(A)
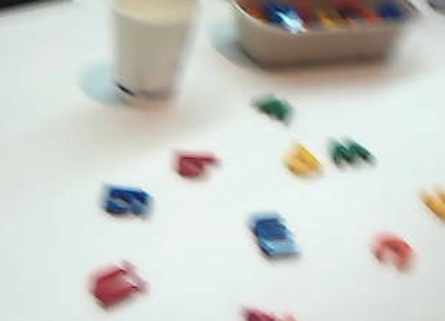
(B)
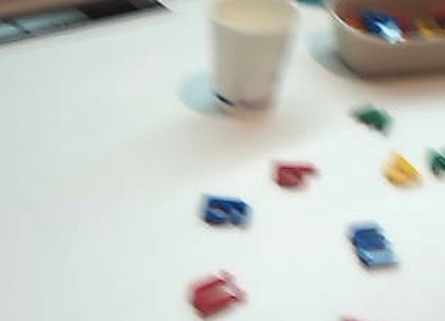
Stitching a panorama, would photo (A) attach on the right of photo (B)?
Yes

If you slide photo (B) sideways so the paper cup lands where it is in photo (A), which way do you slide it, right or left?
Left

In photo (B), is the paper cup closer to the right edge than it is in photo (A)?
Yes

